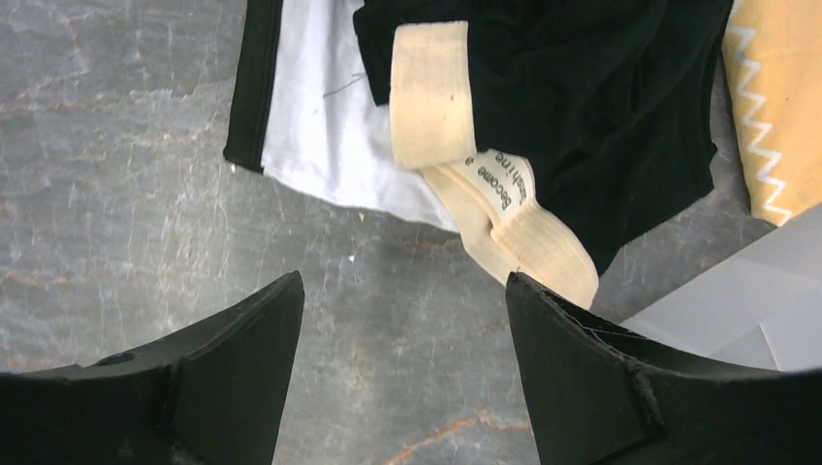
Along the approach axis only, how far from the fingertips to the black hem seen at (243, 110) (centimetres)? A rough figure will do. Roughly 10 centimetres ahead of the tips.
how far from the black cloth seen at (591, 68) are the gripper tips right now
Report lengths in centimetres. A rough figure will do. 12 centimetres.
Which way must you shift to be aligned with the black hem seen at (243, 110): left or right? Pretty sure it's left.
